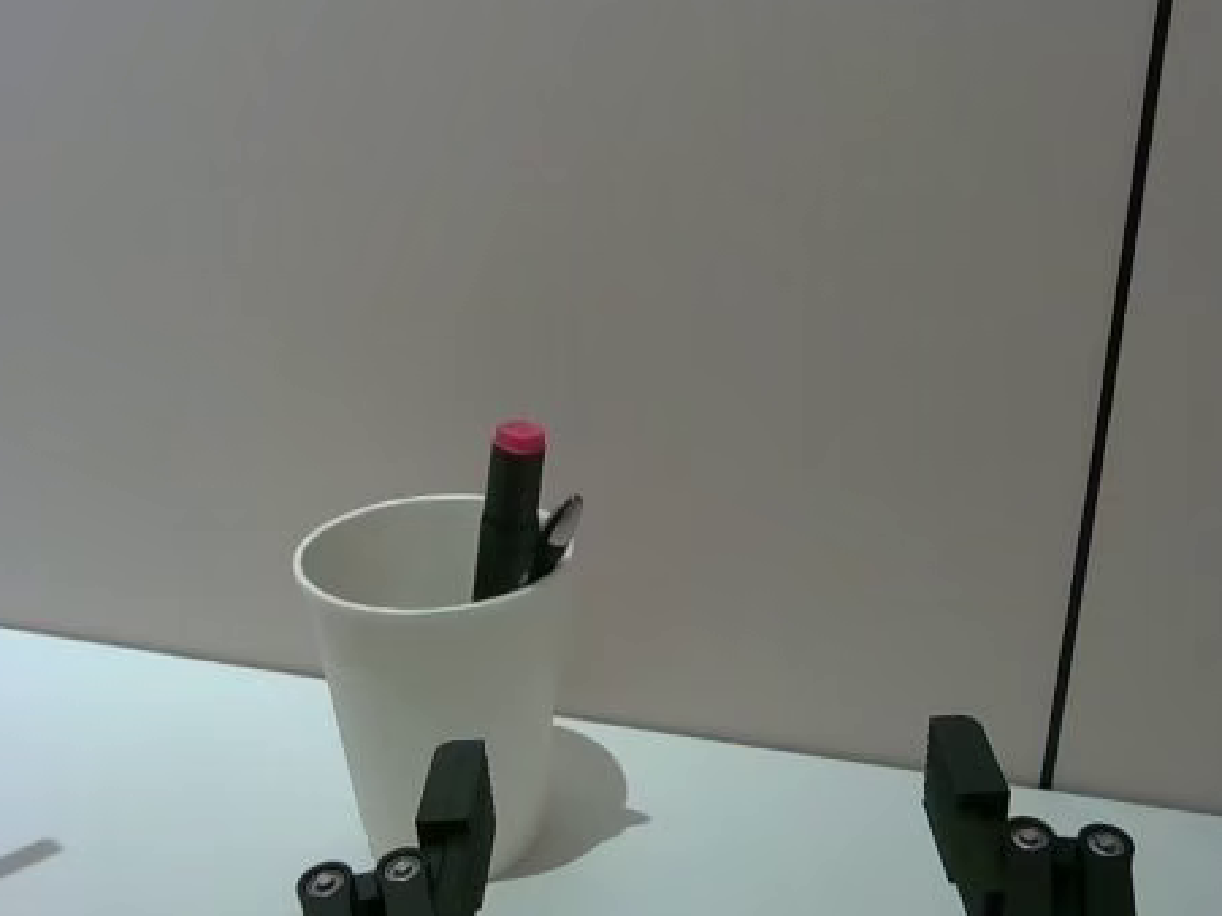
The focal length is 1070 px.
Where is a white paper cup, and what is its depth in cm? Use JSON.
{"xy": [429, 668], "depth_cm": 31.6}
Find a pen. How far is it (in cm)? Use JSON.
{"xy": [518, 443], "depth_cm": 30.8}
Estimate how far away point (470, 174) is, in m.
0.390
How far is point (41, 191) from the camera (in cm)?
43.2
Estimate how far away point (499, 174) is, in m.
0.387
